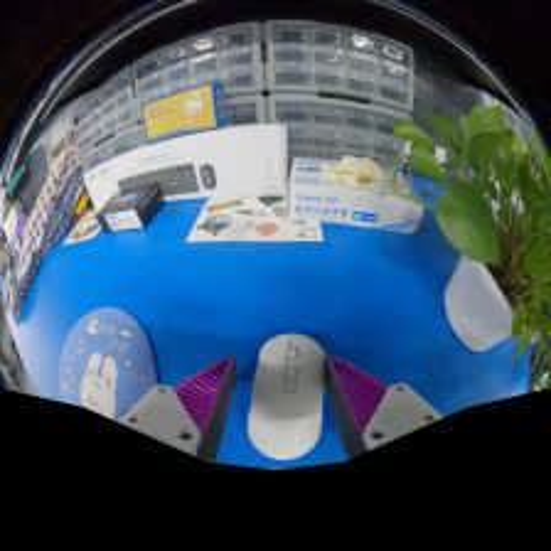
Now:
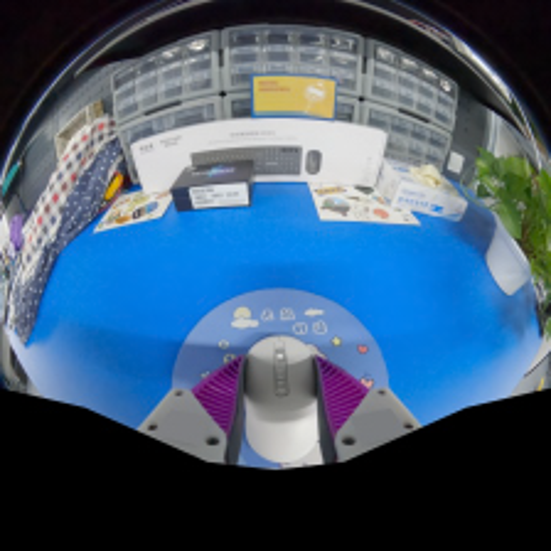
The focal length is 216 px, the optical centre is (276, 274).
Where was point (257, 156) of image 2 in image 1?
[159, 178]
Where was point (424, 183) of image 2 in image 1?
[338, 183]
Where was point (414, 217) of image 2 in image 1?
[320, 231]
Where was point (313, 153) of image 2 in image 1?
[205, 168]
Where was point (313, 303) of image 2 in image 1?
[130, 326]
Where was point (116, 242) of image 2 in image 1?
[69, 256]
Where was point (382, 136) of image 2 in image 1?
[281, 132]
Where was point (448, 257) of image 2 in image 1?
[351, 288]
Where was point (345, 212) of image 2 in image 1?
[218, 231]
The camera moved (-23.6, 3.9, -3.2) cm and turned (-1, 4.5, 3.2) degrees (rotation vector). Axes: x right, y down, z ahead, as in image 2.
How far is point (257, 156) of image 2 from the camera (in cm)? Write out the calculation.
Same point in image 1: (159, 178)
Lens distortion: too large to triangulate
Depth by eye ≈ 36.7 cm
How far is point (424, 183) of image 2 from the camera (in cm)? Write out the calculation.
Same point in image 1: (338, 183)
Lens distortion: too large to triangulate
Depth by eye ≈ 32.2 cm
